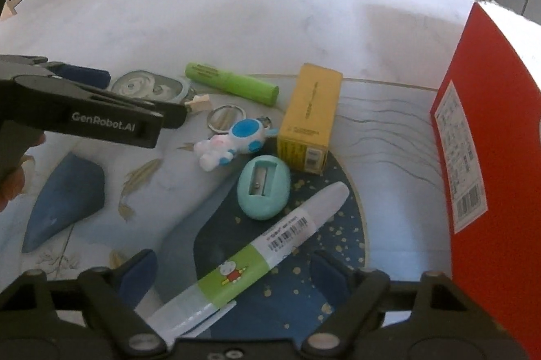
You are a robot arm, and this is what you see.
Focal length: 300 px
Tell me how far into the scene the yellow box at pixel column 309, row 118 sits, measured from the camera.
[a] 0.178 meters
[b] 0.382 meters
a
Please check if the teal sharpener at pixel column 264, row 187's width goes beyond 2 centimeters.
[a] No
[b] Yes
b
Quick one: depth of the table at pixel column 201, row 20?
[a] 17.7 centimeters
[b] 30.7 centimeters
b
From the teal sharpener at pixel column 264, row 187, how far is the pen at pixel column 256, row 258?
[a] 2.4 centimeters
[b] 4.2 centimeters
b
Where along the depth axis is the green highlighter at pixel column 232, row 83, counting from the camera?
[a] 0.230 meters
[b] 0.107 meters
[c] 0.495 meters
a
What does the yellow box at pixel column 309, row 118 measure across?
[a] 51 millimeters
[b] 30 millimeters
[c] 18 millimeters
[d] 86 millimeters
b
